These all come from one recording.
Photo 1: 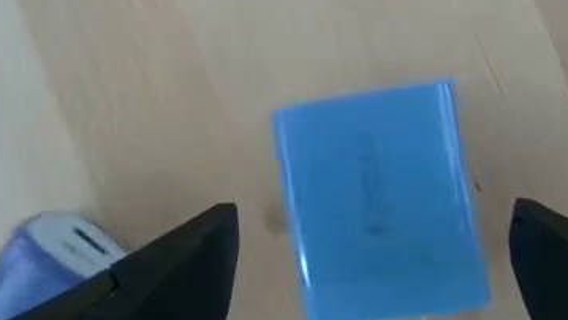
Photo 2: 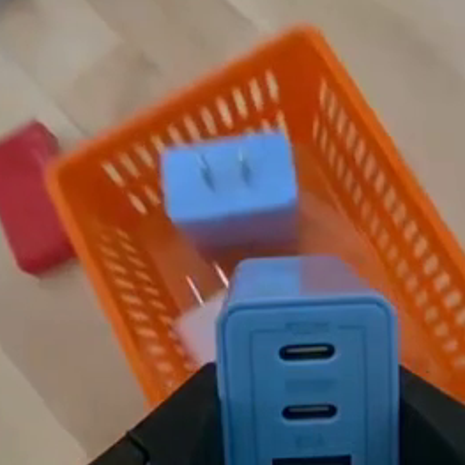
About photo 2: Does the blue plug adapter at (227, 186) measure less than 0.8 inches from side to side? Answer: no
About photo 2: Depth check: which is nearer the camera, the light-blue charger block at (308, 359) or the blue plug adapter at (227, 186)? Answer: the light-blue charger block
